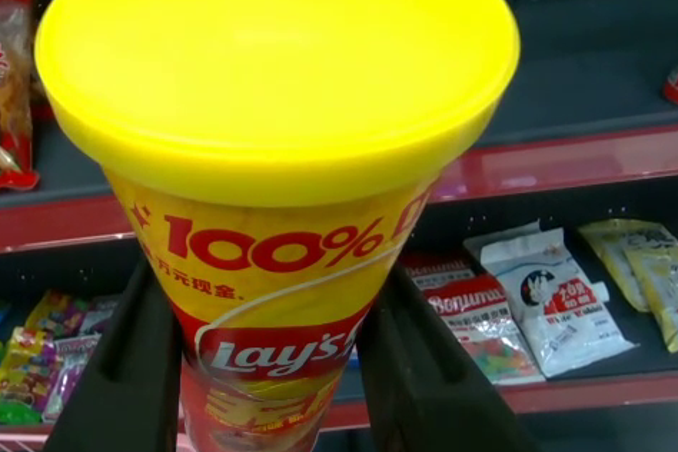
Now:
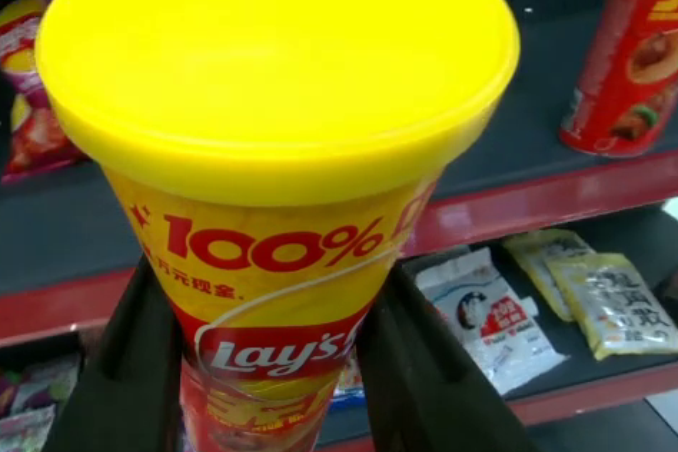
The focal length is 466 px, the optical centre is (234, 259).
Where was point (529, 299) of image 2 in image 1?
[601, 284]
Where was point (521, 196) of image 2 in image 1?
[612, 143]
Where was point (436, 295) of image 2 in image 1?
[500, 270]
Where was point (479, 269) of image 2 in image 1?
[550, 249]
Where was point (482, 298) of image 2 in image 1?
[550, 277]
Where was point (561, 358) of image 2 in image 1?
[629, 345]
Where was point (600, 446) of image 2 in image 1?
out of view
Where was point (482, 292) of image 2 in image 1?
[551, 271]
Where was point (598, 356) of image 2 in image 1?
[672, 348]
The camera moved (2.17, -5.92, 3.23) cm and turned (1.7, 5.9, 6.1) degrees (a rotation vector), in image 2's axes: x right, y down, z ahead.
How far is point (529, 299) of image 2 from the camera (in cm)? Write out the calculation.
Same point in image 1: (601, 284)
Lens distortion: small
With the camera's turn undone = (601, 284) rotated by (-1.7, -5.9, -6.1) degrees = (530, 262)
Parallax in y = 262 - 299 = -37 px
Pixels from centre = 262 - 259 = 3 px
Depth = (focal length · move down - pixels from centre · move ahead) / parallax = (466 · (-5.92) - 3 · 3.23) / (-37) = (-2758.72 - 9.69) / (-37) = -2768.41 / (-37) = 74.8 cm
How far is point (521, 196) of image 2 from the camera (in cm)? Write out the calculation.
Same point in image 1: (612, 143)
Lens distortion: small
With the camera's turn undone = (612, 143) rotated by (-1.7, -5.9, -6.1) degrees = (524, 131)
Parallax in y = 131 - 196 = -65 px
Pixels from centre = 131 - 259 = -128 px
Depth = (focal length · move down - pixels from centre · move ahead) / parallax = (466 · (-5.92) - (-128) · 3.23) / (-65) = (-2758.72 - (-413.44)) / (-65) = -2345.28 / (-65) = 36.1 cm
